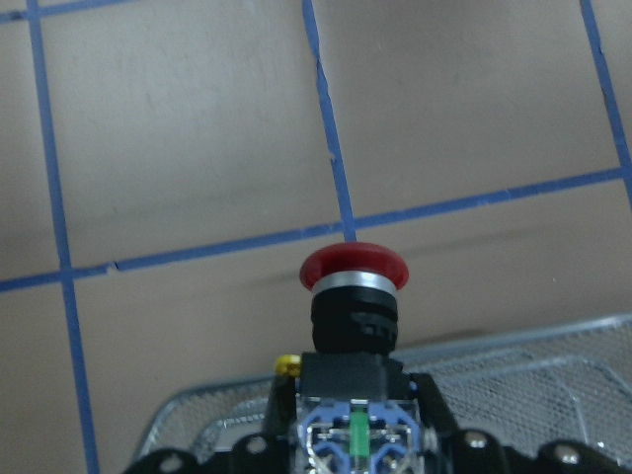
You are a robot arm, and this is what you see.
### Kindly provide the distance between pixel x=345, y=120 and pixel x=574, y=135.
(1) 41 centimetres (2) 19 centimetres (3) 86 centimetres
(2)

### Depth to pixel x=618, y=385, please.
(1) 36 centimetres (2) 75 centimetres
(1)

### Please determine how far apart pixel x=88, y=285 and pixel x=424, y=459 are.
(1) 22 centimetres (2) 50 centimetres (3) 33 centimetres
(3)

